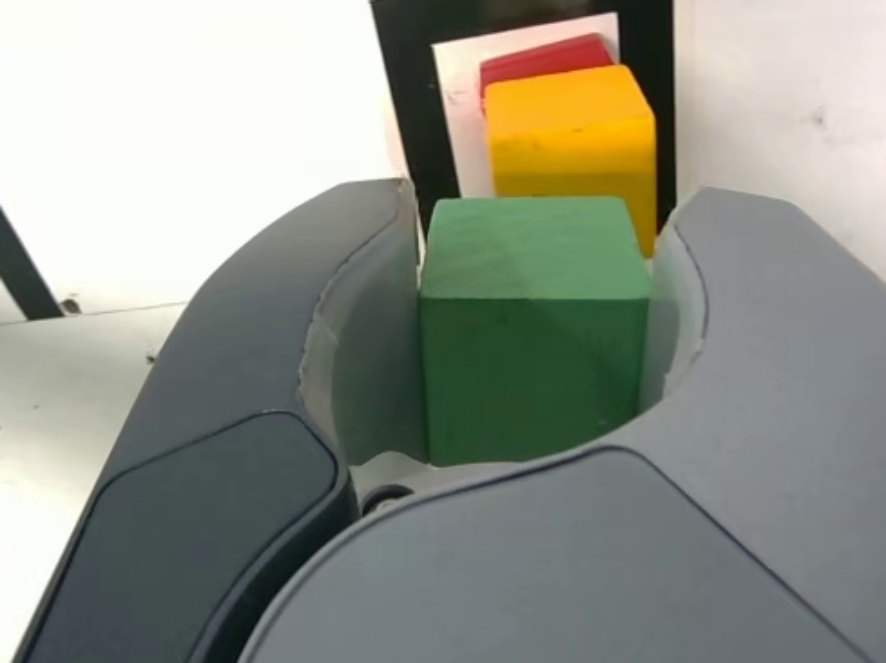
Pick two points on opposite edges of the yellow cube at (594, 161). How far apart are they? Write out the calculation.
Actual span ≈ 4.0 cm
Edge pixels: (491, 161), (654, 161)
Span in the image = 654 − 491 = 163 px
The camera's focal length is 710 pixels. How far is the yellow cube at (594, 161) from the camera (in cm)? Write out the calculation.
Depth = focal length × actual span ÷ span in the image = 710 × 4.0 ÷ 163 = 17.4 cm
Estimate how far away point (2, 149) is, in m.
0.276
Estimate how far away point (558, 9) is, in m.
0.232
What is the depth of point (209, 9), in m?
0.241
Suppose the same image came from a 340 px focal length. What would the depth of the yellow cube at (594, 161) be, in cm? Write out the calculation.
Depth = focal length × actual span ÷ span in the image = 340 × 4.0 ÷ 163 = 8.3 cm
